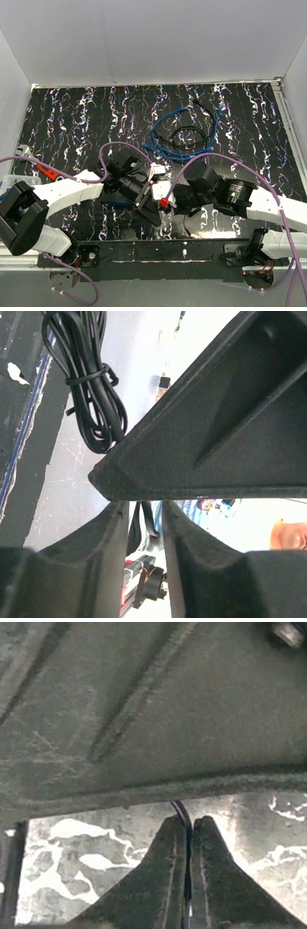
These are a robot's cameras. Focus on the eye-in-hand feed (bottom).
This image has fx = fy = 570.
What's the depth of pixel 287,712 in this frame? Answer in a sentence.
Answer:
The z-distance from the camera to pixel 287,712 is 4.3 in.
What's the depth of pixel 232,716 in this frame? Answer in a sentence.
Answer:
The z-distance from the camera to pixel 232,716 is 4.3 in.
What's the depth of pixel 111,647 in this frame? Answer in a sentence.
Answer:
The z-distance from the camera to pixel 111,647 is 4.3 in.
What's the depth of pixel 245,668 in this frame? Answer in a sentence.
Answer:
The z-distance from the camera to pixel 245,668 is 4.2 in.
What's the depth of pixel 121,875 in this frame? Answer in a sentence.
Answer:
The z-distance from the camera to pixel 121,875 is 11.2 in.
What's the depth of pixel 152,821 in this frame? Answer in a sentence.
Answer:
The z-distance from the camera to pixel 152,821 is 11.3 in.
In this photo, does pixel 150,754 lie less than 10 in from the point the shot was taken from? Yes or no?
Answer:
Yes.
